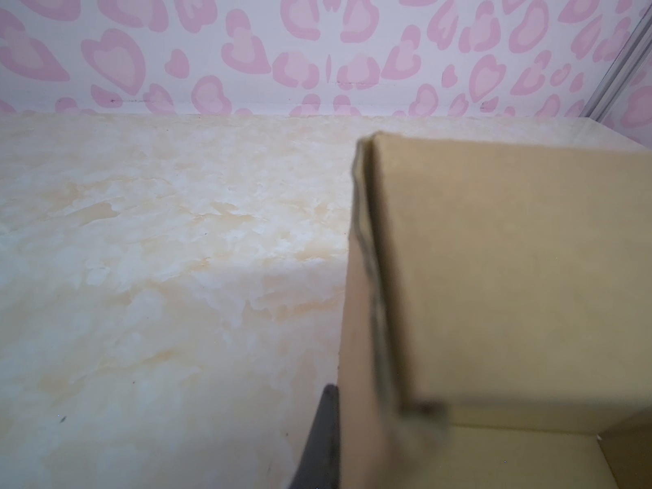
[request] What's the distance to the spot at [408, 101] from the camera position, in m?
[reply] Around 0.508 meters
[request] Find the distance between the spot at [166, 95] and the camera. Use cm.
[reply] Around 43.9 centimeters
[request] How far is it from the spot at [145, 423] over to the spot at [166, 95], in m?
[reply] Around 0.445 meters
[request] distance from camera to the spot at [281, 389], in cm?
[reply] Around 17.1 centimeters
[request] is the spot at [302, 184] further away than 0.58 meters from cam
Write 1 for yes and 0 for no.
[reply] 0
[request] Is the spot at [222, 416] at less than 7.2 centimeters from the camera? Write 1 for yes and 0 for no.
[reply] 0
